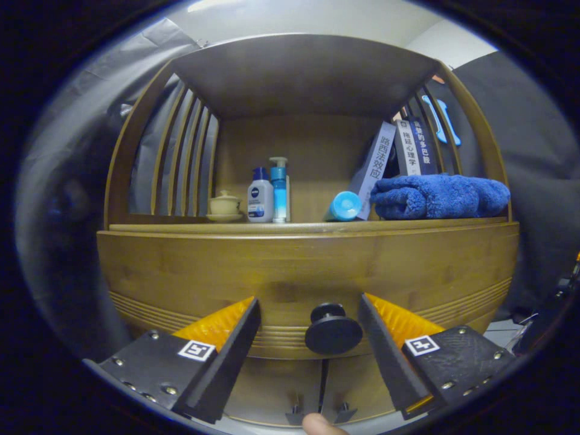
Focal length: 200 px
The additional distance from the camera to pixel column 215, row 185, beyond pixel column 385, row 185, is 25.4 cm.
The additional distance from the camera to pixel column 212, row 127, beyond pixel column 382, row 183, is 21.7 cm.
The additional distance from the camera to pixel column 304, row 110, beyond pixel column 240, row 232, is 35.1 cm.
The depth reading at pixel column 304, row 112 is 51.3 cm.
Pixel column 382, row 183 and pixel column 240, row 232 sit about 23.3 cm from each other.
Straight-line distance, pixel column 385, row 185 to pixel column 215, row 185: 43.4 cm.
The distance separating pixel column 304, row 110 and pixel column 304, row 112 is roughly 1.3 cm.
